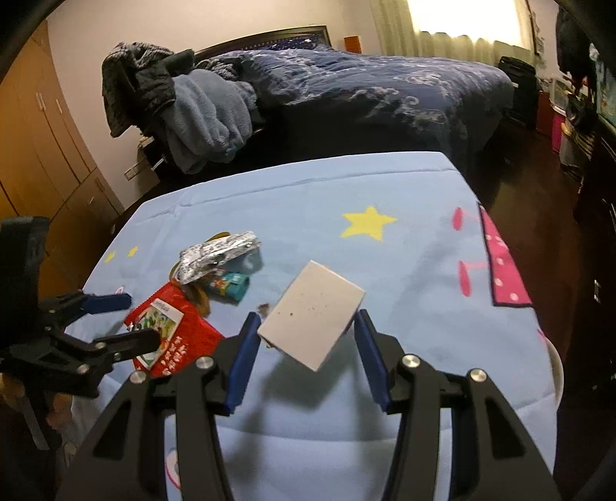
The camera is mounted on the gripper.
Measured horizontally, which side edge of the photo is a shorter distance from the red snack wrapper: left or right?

Left

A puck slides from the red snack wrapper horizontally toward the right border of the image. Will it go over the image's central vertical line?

Yes

